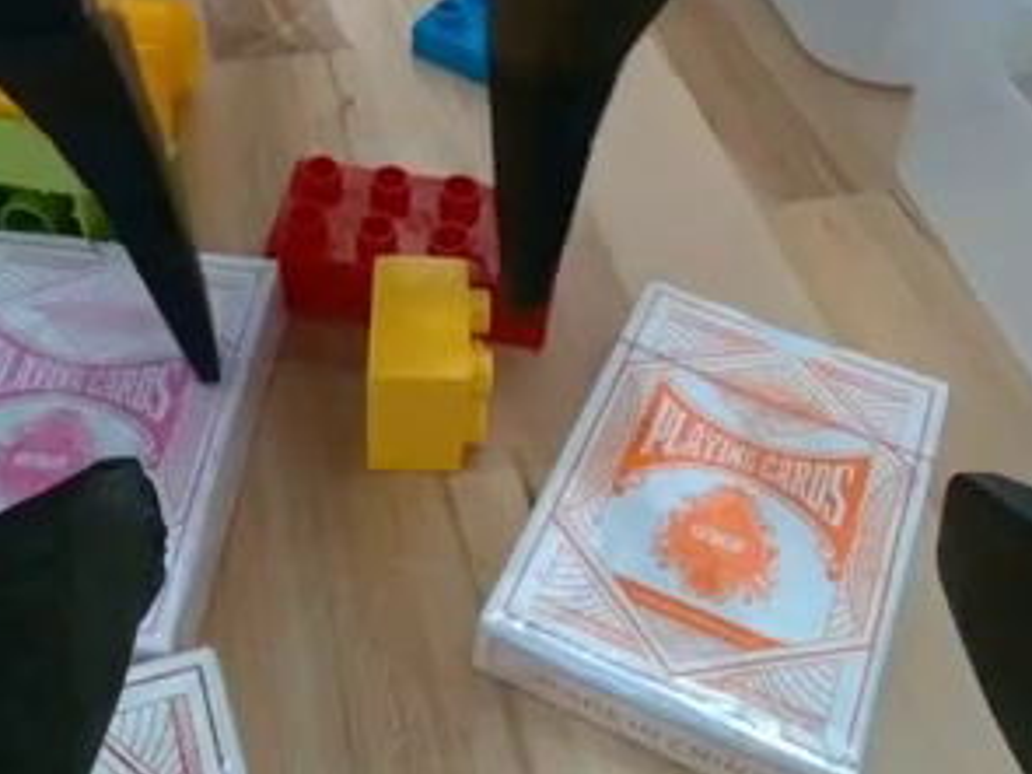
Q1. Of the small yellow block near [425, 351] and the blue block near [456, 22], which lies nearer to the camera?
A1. the small yellow block

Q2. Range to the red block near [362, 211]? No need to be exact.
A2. 0.26 m

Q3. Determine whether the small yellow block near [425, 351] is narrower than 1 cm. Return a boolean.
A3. false

